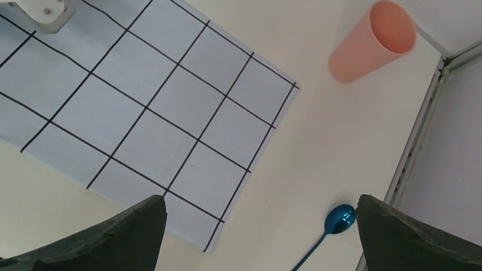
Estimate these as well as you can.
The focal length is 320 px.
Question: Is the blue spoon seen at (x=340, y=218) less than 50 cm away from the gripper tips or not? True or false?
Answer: true

